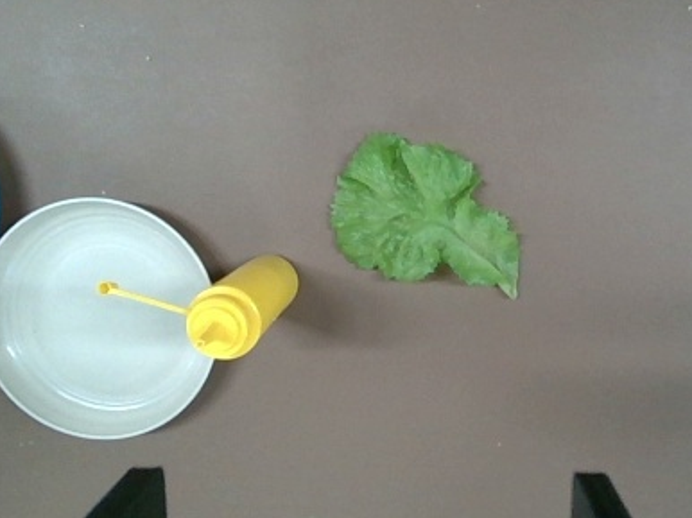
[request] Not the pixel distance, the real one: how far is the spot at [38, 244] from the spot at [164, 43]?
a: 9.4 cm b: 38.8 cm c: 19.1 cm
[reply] c
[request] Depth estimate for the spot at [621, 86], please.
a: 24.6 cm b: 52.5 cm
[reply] b
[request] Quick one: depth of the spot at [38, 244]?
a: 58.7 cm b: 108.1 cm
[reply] a
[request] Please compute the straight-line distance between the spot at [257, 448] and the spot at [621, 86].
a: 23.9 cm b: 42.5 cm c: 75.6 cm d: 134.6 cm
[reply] b
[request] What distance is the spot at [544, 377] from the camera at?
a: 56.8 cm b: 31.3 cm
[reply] a
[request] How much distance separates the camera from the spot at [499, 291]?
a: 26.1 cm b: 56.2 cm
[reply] b
